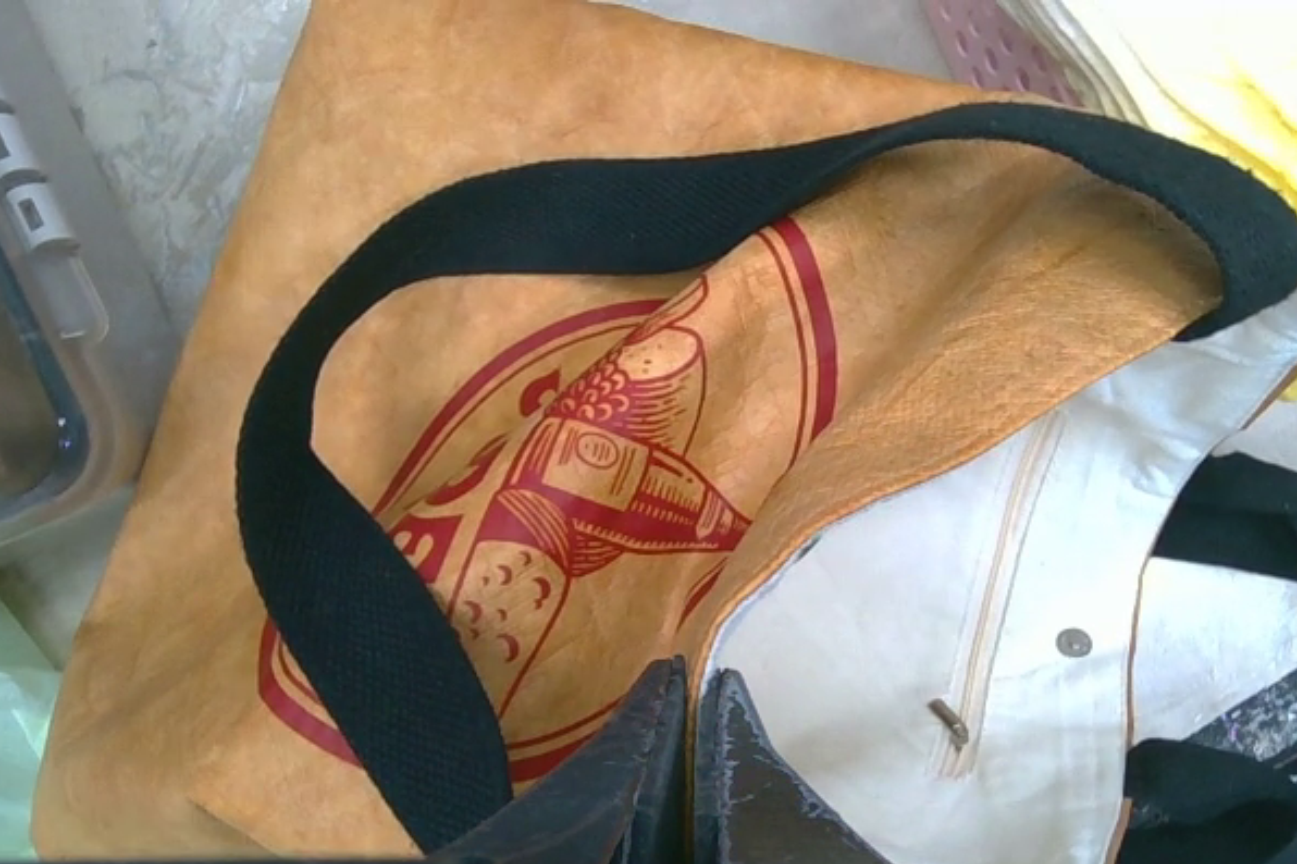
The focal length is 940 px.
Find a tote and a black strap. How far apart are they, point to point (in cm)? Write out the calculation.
Tote: at (730, 358), depth ≈ 21.5 cm
Black strap: at (569, 216), depth ≈ 24.8 cm
Offset across the image ≈ 6.2 cm
Depth offset = 24.8 − 21.5 = 3.3 cm
Distance = √(offset across the image² + depth offset²) = √(6.2² + 3.3²) = 7.0 cm
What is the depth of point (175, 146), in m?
0.353
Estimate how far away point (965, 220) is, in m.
0.201
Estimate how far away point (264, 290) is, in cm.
27.7
